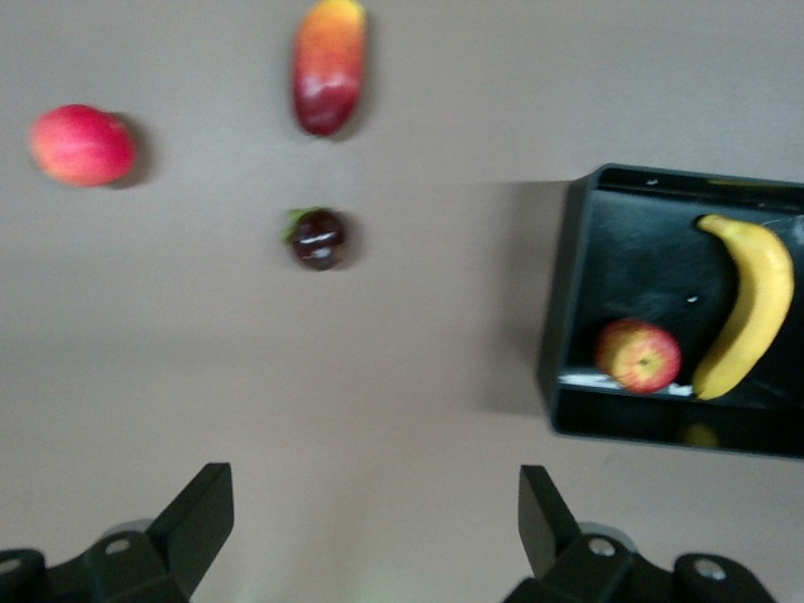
<question>Which would a vertical shutter slit moving right-to-left across the frame expose last, the banana or the red apple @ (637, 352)?
A: the red apple
B: the banana</question>
<answer>A</answer>
<question>To crop away whatever lies beyond the red apple, on the side opposite the small dark fruit @ (317, 238), which edge of the image would you trim, left or right?
A: right
B: left</question>
<answer>A</answer>
<question>Which side of the banana, left or right in the camera view, faces away from the small dark fruit @ (317, 238)?
A: right
B: left</question>
<answer>A</answer>
